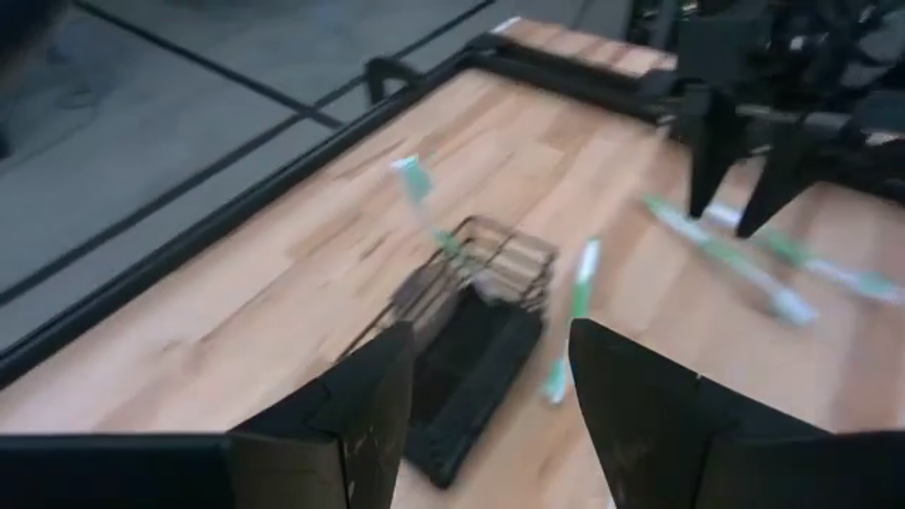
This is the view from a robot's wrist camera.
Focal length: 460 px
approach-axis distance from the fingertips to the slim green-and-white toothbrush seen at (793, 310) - 10.2 inches
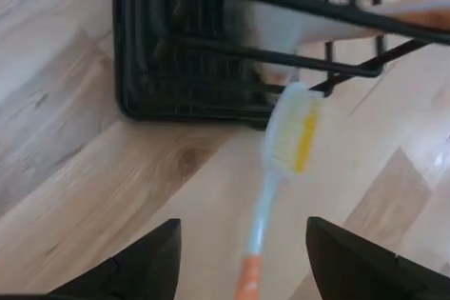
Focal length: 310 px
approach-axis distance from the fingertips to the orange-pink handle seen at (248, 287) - 1.4 inches
